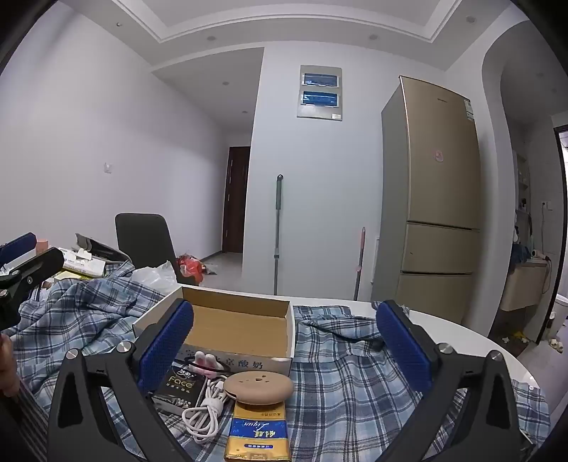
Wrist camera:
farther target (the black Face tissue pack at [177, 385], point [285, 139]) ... point [285, 139]
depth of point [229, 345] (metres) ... 0.31
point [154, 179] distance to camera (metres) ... 2.08
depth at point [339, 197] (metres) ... 1.42
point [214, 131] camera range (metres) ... 3.36
